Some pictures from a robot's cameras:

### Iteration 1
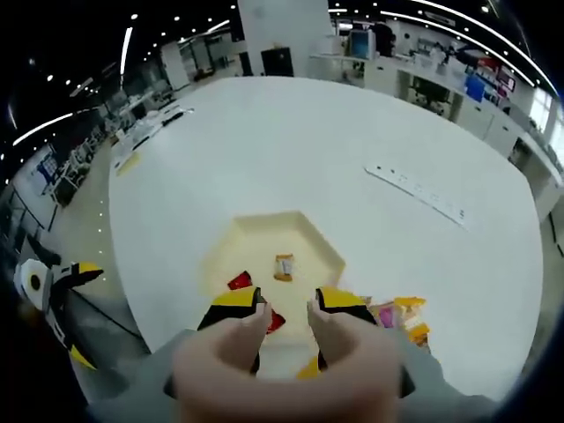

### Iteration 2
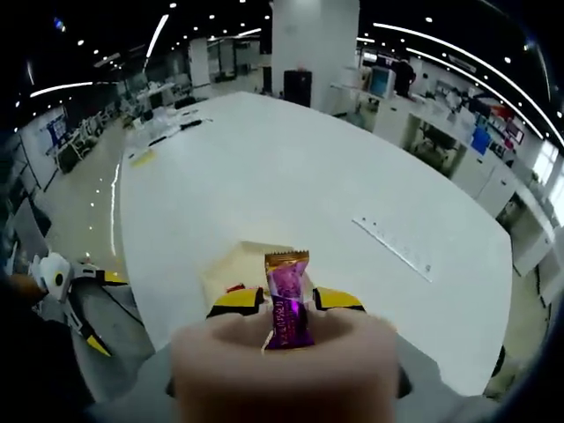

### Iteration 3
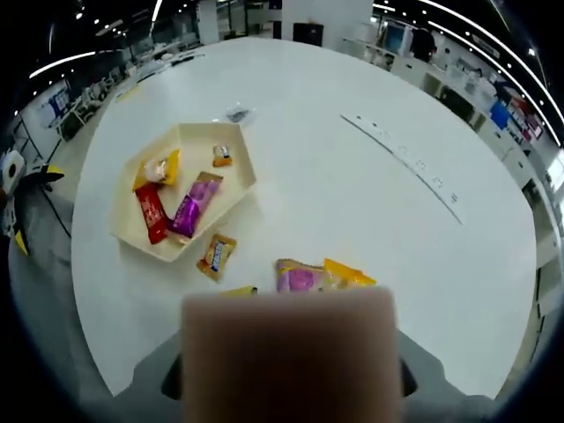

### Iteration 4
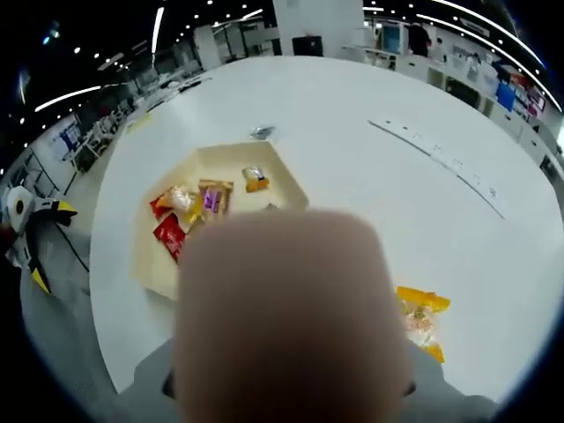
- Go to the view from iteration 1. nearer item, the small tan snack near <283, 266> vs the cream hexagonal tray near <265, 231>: The small tan snack
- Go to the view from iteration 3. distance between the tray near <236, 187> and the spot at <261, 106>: 0.204m
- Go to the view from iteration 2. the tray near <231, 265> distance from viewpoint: 0.370m
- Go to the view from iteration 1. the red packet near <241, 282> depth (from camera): 0.251m
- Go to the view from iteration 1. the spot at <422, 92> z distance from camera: 1.780m
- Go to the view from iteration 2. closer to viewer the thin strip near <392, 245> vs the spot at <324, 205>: The thin strip near <392, 245>
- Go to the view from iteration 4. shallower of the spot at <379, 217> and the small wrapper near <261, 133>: The spot at <379, 217>
